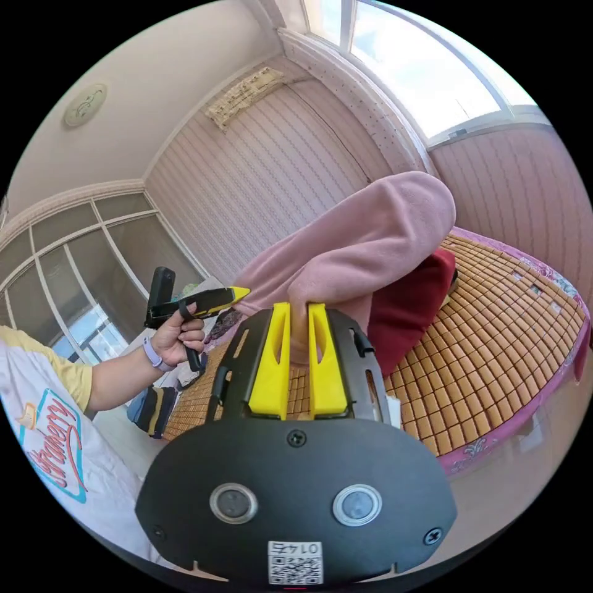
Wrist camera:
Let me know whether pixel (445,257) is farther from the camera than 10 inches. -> Yes
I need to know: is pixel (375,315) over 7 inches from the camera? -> Yes
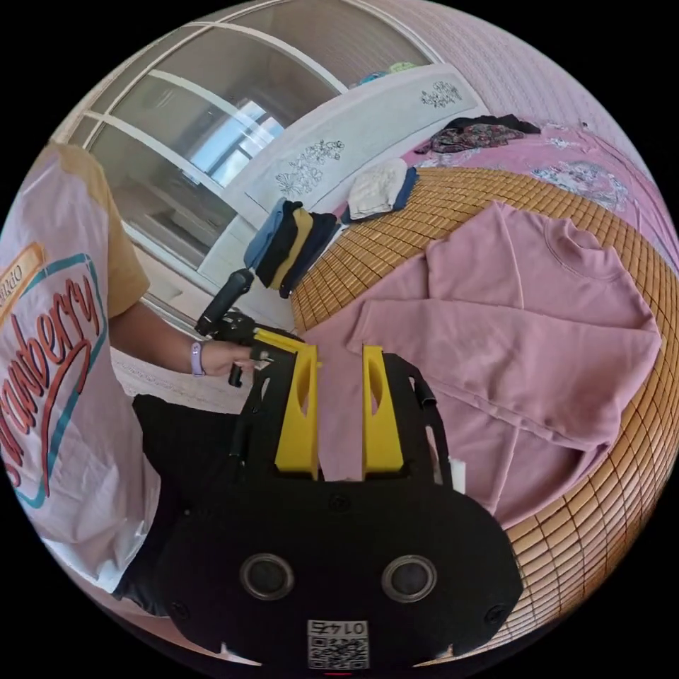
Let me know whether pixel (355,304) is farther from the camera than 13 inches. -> Yes
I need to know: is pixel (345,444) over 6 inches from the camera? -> Yes
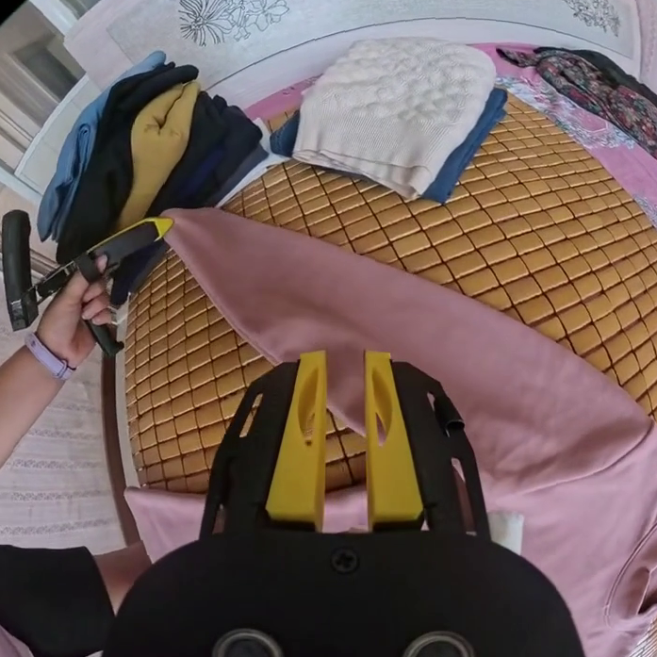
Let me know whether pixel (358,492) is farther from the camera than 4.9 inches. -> Yes
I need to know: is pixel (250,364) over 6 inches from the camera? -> Yes
